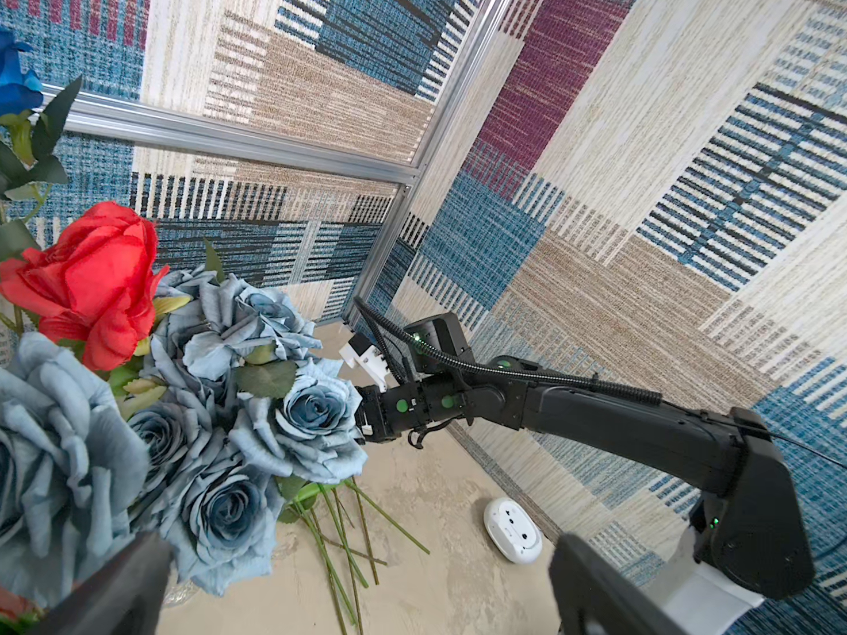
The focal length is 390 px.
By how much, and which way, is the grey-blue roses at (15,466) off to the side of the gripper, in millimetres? left 127 millimetres
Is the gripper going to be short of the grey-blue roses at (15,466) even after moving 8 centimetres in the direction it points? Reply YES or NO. NO
